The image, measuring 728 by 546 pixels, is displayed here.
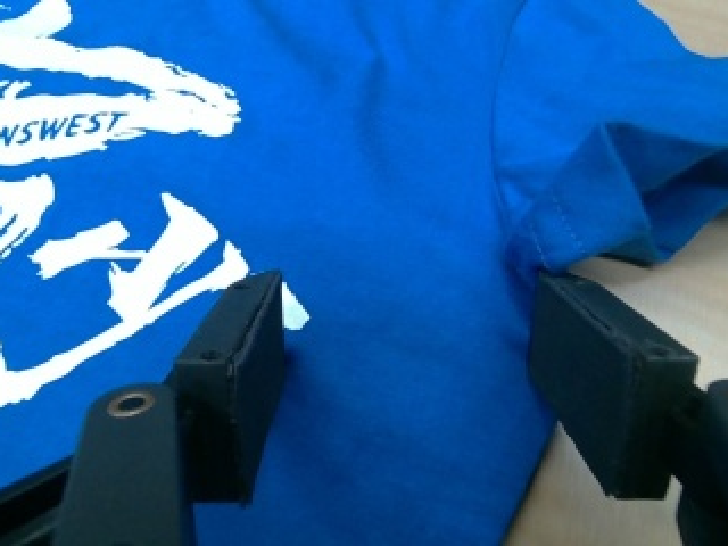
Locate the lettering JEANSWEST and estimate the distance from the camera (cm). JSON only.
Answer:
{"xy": [26, 130], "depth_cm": 12.8}

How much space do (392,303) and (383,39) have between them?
0.099 meters

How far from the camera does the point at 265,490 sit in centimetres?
8.3

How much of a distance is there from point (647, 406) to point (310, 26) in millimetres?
149

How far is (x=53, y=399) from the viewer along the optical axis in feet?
0.293

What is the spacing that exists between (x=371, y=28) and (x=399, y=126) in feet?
0.164

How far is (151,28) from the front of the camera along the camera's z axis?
16.6 cm

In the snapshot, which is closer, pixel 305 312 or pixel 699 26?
pixel 305 312

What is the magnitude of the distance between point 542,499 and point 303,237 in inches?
2.73

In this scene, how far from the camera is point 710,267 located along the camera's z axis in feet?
0.399

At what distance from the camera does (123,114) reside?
0.134 m

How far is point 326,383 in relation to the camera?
9.2cm

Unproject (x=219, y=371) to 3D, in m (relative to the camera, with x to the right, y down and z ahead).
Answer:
(-0.020, 0.014, 0.067)

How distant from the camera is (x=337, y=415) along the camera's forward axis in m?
0.089

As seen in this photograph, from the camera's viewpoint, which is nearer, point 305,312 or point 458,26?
point 305,312

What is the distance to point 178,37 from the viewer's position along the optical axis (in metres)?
0.163

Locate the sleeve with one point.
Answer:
(651,137)

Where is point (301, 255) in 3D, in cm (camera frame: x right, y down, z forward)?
(-1.3, -0.4, 10.4)
